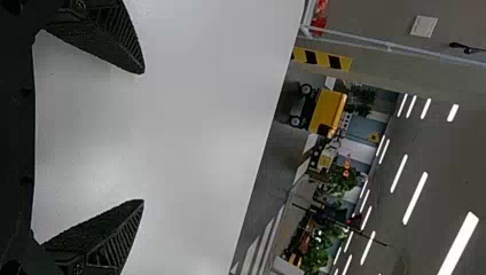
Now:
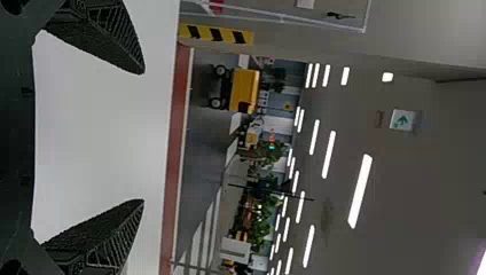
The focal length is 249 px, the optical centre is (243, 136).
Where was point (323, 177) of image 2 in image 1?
[404, 222]
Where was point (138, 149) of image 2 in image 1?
[229, 199]
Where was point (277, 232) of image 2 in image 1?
[335, 266]
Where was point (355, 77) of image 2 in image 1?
[466, 115]
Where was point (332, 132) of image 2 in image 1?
[425, 173]
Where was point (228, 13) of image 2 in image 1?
[328, 37]
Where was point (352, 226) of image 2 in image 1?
out of view
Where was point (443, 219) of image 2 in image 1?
out of view
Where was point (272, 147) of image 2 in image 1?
[346, 174]
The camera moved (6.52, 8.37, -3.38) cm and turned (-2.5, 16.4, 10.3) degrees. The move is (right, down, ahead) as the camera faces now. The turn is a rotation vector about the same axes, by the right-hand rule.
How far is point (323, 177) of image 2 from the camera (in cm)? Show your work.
In image 1: (404, 222)
Lens distortion: small
Corrected for the turn = (404, 222) rotated by (2.5, -16.4, -10.3) degrees = (325, 180)
Disparity in y = 180 - 177 = 3 px, too small to triangulate
Depth by eye ~ 647.1 cm
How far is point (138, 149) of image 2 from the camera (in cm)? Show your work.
In image 1: (229, 199)
Lens distortion: small
Corrected for the turn = (229, 199) rotated by (2.5, -16.4, -10.3) degrees = (167, 199)
Disparity in y = 199 - 149 = 50 px
Pixels from centre = 199 - 136 = 63 px
Depth = (focal length * move down - pixels from centre * move ahead) / disparity = (249 * 8.37 - 63 * (-3.38)) / 50 = (2084.13 - (-212.94)) / 50 = 2297.07 / 50 = 45.9 cm
